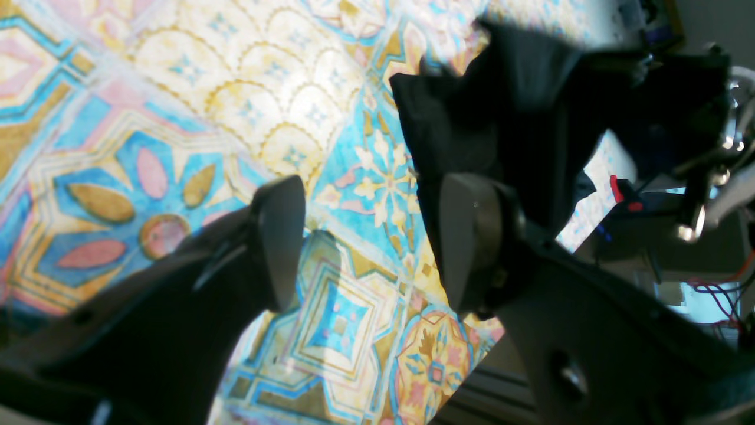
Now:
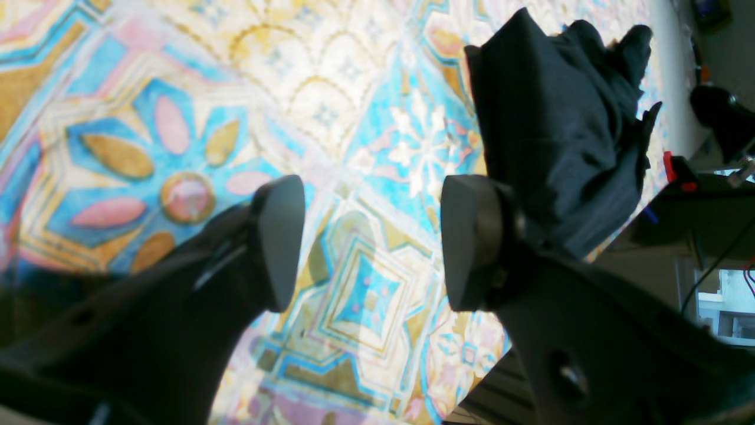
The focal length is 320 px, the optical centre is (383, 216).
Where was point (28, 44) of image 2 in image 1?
[16, 103]
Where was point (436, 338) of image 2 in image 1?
[404, 359]
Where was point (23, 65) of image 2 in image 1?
[13, 122]
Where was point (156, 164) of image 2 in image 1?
[137, 208]
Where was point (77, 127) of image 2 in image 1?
[64, 178]
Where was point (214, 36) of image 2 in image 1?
[191, 92]
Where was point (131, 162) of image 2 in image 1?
[114, 207]
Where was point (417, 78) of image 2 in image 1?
[379, 120]
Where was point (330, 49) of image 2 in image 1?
[297, 99]
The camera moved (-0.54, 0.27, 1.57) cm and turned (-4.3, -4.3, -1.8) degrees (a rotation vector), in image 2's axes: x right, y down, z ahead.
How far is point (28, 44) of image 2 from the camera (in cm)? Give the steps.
In image 1: (16, 103)
Lens distortion: too large to triangulate
Depth by eye ≈ 8.5 cm
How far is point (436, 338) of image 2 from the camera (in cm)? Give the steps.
In image 1: (404, 359)
Lens distortion: small
With the camera's turn undone = (404, 359) rotated by (4.3, 4.3, 1.8) degrees = (423, 333)
Shift in x = 423 - 436 = -13 px
Pixels from centre = 423 - 383 = 40 px
Depth = (focal length * move right - pixels from centre * move ahead) / shift = (320 * (-0.54) - 40 * 1.57) / (-13) = (-172.8 - 62.8) / (-13) = -235.6 / (-13) = 18.1 cm
